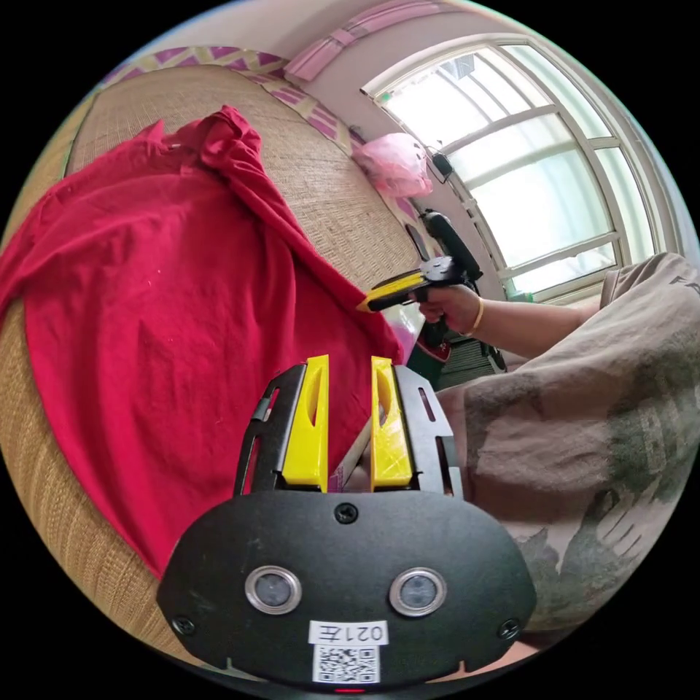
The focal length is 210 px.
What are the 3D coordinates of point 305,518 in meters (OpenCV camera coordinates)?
(-0.013, 0.043, 0.044)

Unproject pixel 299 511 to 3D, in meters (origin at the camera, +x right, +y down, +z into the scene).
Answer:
(-0.014, 0.042, 0.045)

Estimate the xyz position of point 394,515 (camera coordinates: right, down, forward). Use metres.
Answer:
(0.011, 0.043, 0.045)

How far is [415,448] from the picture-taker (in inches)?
2.78

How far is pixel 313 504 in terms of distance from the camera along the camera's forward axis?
47 millimetres

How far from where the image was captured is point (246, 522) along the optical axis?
0.04 metres

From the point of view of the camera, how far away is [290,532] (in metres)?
0.04

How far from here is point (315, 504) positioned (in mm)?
47

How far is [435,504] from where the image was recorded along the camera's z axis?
0.152 ft

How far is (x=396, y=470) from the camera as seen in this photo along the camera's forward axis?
0.06 meters

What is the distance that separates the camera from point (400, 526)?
4.2 cm

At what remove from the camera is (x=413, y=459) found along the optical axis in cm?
6.7
